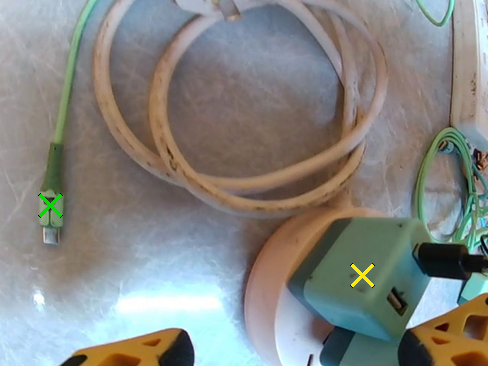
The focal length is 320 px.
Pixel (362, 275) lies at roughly 4 inches from the camera.
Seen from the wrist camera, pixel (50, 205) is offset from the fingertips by 4 inches to the left.
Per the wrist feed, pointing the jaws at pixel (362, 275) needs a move up.
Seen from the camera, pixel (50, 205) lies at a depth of 4 inches.
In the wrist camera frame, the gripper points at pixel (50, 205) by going up.
